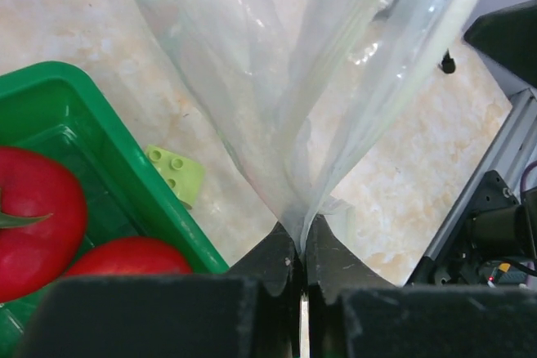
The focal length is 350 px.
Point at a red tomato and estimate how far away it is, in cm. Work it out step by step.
Pixel: (19, 213)
Endpoints: (19, 149), (19, 297)
Size in pixels = 297 − 149 = 148 px
Physical size ≈ 7.4 cm
Depth = focal length × physical size ÷ size in pixels = 350 × 7.4 ÷ 148 = 17.5 cm
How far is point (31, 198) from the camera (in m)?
0.172
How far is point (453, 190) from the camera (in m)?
0.435
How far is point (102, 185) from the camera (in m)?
0.248
